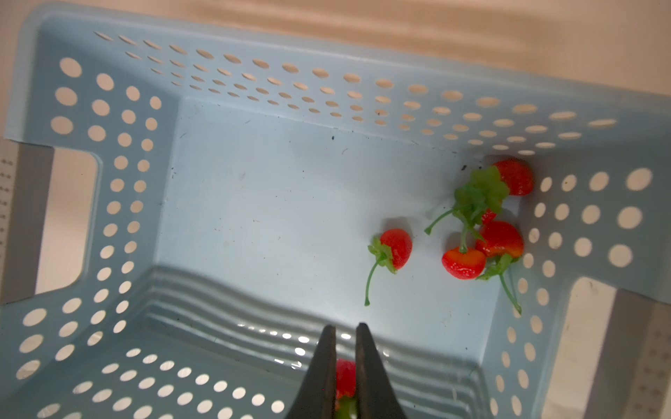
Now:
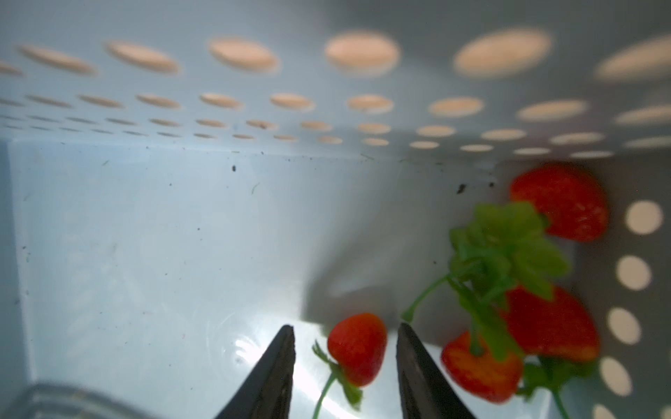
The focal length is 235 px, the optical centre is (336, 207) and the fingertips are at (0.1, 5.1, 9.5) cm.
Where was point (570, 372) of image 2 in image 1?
[509, 261]
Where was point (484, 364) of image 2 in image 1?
[466, 256]
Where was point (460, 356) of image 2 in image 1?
[453, 255]
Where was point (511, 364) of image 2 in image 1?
[480, 257]
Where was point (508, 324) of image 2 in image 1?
[482, 234]
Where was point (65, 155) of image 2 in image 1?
[218, 113]
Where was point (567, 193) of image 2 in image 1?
[515, 172]
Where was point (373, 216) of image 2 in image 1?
[413, 177]
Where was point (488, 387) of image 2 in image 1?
[468, 270]
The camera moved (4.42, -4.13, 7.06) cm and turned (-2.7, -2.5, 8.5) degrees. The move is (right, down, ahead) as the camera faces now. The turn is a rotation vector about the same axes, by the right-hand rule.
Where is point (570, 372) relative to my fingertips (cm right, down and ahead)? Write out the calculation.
Same point in image 1: (509, 261)
Lens distortion: small
Without the rotation = (509, 261) rotated by (2.7, 2.5, -8.5) degrees = (529, 224)
Disparity in y = 224 - 372 = -148 px
Pixels from centre = 224 - 207 = 17 px
Depth = (focal length * move down - pixels from centre * move ahead) / disparity = (235 * (-4.13) - 17 * 7.06) / (-148) = (-970.55 - 120.02) / (-148) = -1090.57 / (-148) = 7.4 cm
Right of the camera ~ 7.4 cm
Down from the camera ~ 4.8 cm
Offset = (right, down, depth) - fingertips = (7.4, 4.8, 7.4) - (0.1, 5.1, 9.5) = (7.3, -0.3, -2.1) cm
Would the fingertips close on that exact spot? no
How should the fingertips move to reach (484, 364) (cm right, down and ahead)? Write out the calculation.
Same point in image 1: (466, 256)
Lens distortion: small
Without the rotation = (466, 256) rotated by (2.7, 2.5, -8.5) degrees = (484, 225)
Disparity in y = 225 - 364 = -139 px
Pixels from centre = 225 - 207 = 18 px
Depth = (focal length * move down - pixels from centre * move ahead) / disparity = (235 * (-4.13) - 18 * 7.06) / (-139) = (-970.55 - 127.08) / (-139) = -1097.63 / (-139) = 7.9 cm
Right of the camera ~ 5.0 cm
Down from the camera ~ 4.9 cm
Offset = (right, down, depth) - fingertips = (5.0, 4.9, 7.9) - (0.1, 5.1, 9.5) = (4.9, -0.2, -1.6) cm
Would the fingertips close on that exact spot? maybe
